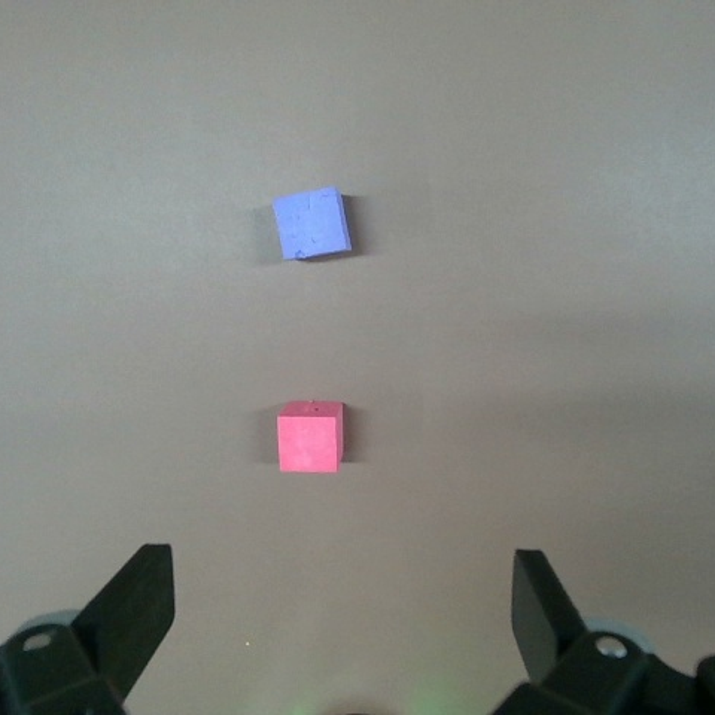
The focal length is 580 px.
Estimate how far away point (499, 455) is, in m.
0.64
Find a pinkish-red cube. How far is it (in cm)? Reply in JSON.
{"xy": [307, 425], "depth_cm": 58.2}
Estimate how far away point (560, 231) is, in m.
0.59
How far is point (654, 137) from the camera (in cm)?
57.1
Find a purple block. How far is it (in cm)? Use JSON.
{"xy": [310, 216], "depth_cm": 54.5}
